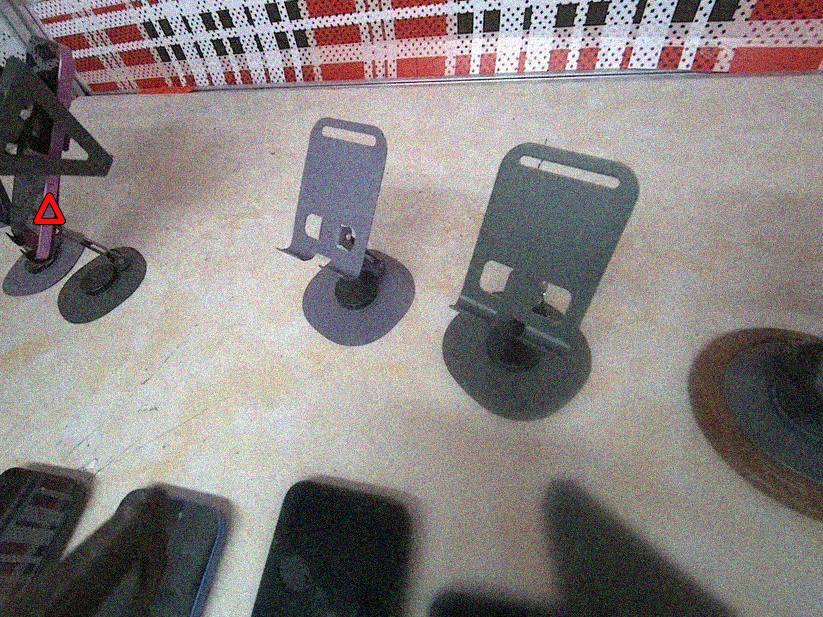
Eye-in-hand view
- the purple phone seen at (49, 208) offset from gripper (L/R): left: 8.9 in
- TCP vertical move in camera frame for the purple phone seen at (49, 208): up
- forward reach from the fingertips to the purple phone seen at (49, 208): 8.9 in
